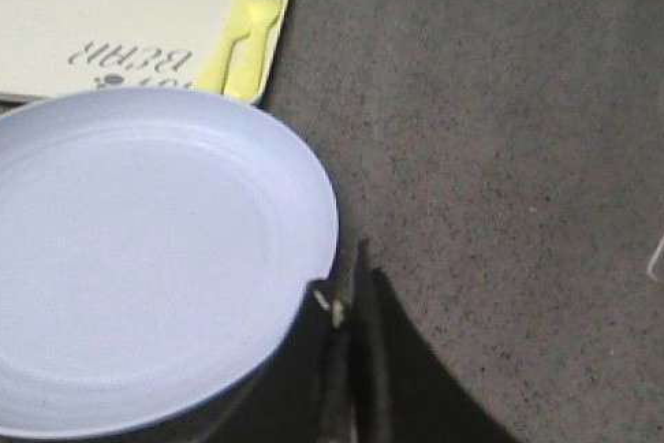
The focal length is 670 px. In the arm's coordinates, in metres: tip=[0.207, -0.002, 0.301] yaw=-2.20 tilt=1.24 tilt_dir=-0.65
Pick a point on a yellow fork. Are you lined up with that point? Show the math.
Yellow fork: at (258, 28)
Going straight down, the gripper lands: below the image
Gap right in the image ~ -0.057 m
Gap up in the image ~ 0.391 m
Image right, in the arm's axes = (cos(yaw), sin(yaw)) = (cos(-2.20), sin(-2.20)) = (-0.589, -0.808)
Image up, in the arm's axes = (-sin(yaw), cos(yaw)) = (0.808, -0.589)
Move = gap right * image right + gap up * image up = -0.057 * (-0.589, -0.808) + 0.391 * (0.808, -0.589) = (0.350, -0.184) m
New position = tip + move = (0.207, -0.002) + (0.350, -0.184) = (0.557, -0.186) m
Length of the move = sqrt(0.350**2 + (-0.184)**2) = 0.395 m
Lined up (within 0.02 m)? 0.395 >= 0.02, so no
